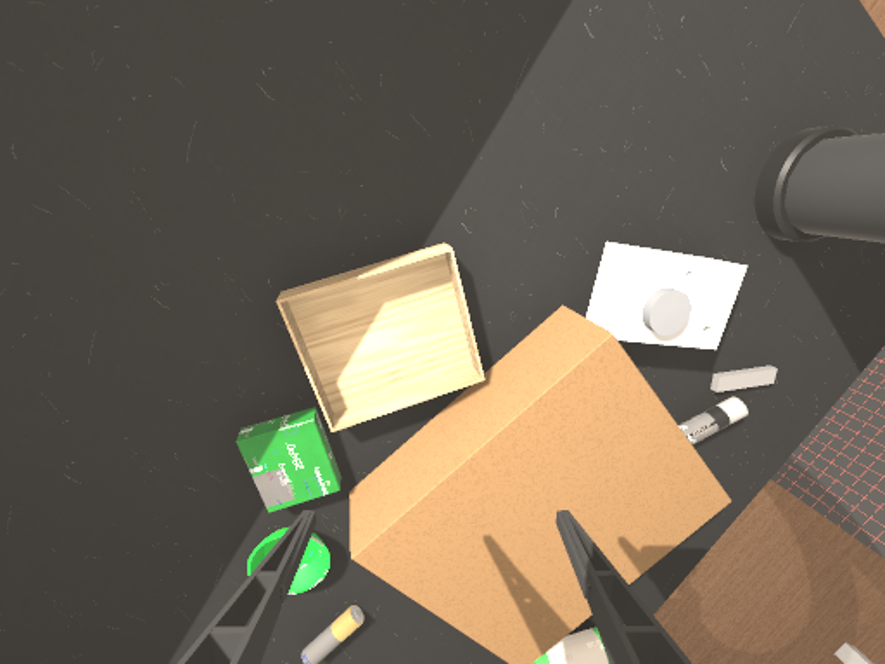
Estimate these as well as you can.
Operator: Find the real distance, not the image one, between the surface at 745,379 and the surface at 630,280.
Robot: 200 mm
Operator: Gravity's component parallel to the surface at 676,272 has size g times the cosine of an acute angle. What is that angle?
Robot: 89 degrees
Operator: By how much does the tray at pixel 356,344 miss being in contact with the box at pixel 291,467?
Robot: 9 mm
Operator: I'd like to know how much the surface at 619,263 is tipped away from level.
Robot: 90 degrees
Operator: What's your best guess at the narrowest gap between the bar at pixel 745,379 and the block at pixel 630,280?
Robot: 60 mm
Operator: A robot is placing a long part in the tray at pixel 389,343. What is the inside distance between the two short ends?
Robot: 118 mm
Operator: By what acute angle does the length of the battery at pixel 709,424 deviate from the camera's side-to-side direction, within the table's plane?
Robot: 24 degrees
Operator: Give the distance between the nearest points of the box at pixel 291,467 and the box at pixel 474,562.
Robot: 17 mm
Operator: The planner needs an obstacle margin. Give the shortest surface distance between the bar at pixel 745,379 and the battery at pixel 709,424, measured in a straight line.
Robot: 8 mm
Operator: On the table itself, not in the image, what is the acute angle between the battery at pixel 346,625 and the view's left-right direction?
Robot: 43 degrees
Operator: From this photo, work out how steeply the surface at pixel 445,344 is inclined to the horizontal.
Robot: 0 degrees
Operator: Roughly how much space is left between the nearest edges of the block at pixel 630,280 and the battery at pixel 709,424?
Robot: 87 mm
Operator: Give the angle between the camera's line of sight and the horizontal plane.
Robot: 67 degrees
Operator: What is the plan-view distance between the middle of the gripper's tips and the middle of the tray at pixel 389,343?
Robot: 1 mm
